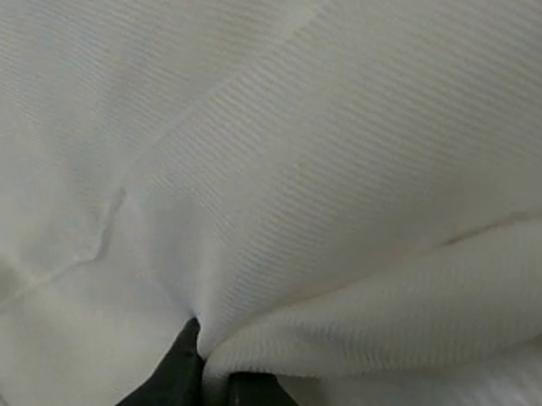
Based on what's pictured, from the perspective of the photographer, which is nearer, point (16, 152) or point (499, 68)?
point (499, 68)

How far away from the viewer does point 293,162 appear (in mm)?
109

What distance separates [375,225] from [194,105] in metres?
0.038

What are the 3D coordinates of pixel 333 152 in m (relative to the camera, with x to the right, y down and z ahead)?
(0.009, -0.008, 0.105)

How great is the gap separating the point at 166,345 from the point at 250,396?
5.2cm

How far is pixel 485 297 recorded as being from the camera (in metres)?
0.106

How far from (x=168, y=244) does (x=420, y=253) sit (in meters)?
0.048

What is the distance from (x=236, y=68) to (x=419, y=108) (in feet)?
0.105

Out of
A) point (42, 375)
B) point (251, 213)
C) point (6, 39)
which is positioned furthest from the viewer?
point (42, 375)

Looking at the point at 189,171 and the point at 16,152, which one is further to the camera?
the point at 16,152

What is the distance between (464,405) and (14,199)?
0.106m

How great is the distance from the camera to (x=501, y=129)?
0.320ft

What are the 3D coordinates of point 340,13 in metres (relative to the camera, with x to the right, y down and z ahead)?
(0.010, -0.028, 0.104)

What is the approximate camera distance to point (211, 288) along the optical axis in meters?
0.125

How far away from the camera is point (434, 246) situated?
0.110m

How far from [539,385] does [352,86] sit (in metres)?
0.062

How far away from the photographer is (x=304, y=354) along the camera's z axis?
11.4 cm

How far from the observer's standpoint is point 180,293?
0.135 meters

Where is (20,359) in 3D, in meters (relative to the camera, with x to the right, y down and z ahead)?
(-0.065, 0.040, 0.172)

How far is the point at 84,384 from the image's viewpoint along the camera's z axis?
163 mm

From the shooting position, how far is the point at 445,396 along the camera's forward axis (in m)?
0.125

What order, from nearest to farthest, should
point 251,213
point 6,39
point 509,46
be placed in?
1. point 509,46
2. point 251,213
3. point 6,39

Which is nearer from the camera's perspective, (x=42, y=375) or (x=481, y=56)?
(x=481, y=56)
